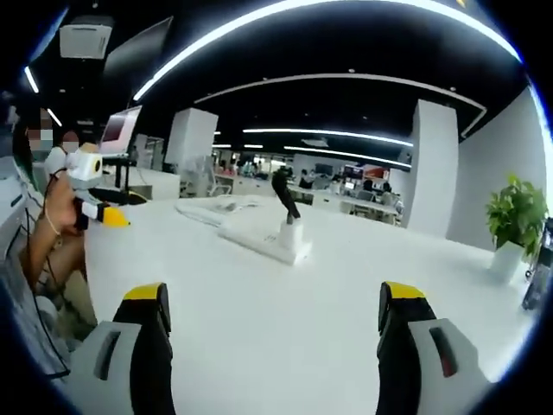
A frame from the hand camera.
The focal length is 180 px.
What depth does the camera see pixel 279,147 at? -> 491.2 cm
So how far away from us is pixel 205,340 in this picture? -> 13.2 cm
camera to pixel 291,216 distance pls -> 32.7 cm
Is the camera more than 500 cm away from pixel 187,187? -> No
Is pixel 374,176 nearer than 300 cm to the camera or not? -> No
